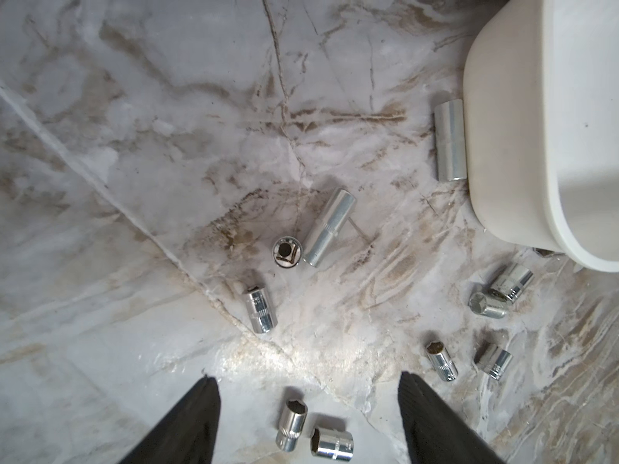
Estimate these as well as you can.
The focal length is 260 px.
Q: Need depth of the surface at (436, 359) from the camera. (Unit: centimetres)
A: 18.2
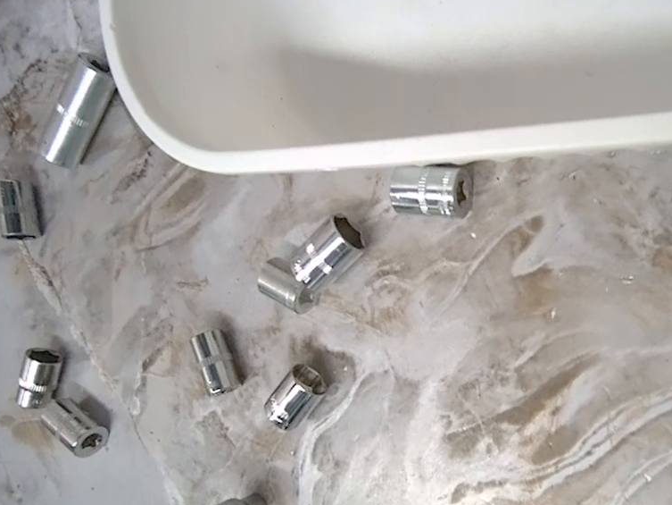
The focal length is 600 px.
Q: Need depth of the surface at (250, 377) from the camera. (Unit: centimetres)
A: 27.9
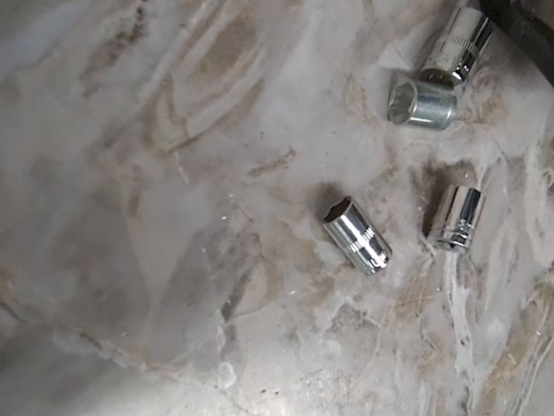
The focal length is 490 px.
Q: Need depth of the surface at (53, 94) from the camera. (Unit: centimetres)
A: 14.1
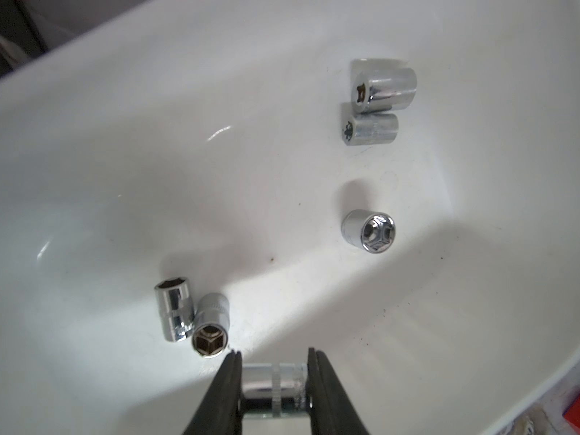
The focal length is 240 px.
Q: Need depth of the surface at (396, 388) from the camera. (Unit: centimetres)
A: 11.6
